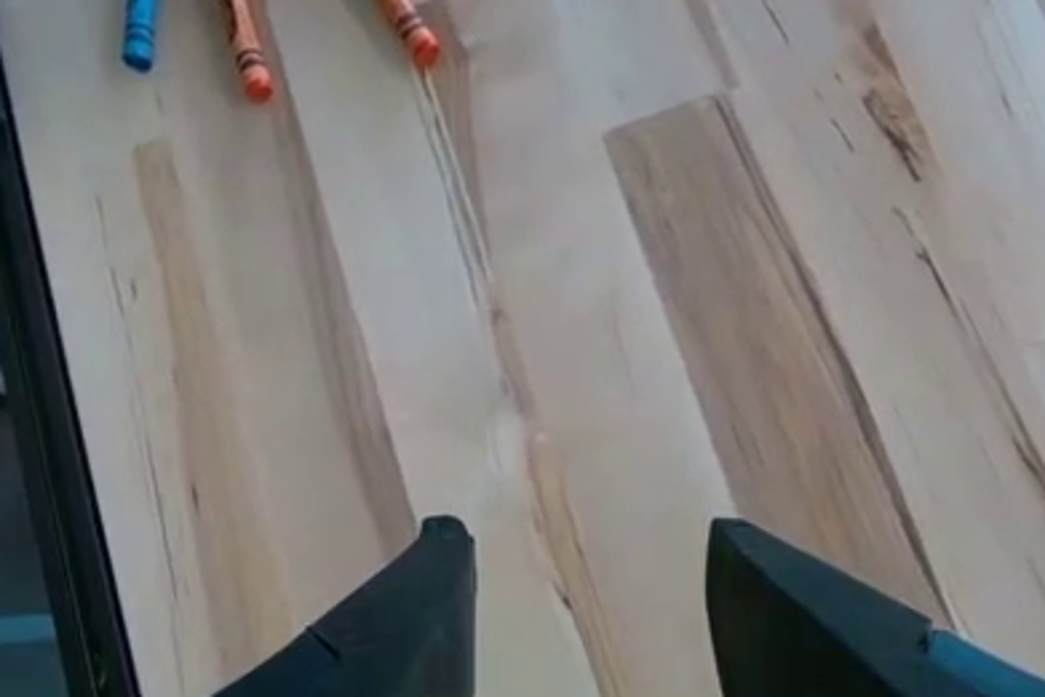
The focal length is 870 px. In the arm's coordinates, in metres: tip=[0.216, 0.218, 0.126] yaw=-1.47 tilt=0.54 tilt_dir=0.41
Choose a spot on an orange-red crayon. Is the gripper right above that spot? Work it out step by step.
Orange-red crayon: at (407, 22)
Spot straight below the gripper: (649, 543)
Error right in the image ~ -0.072 m
Error up in the image ~ 0.163 m
Image right, in the arm's axes = (cos(yaw), sin(yaw)) = (cos(-1.47), sin(-1.47)) = (0.101, -0.995)
Image up, in the arm's axes = (-sin(yaw), cos(yaw)) = (0.995, 0.101)
Move = error right * image right + error up * image up = -0.072 * (0.101, -0.995) + 0.163 * (0.995, 0.101) = (0.155, 0.088) m
Goal = tip + move = (0.216, 0.218) + (0.155, 0.088) = (0.371, 0.306) m
Distance to move = sqrt(0.155**2 + 0.088**2) = 0.178 m
Lined up (within 0.02 m)? 0.178 >= 0.02, so no
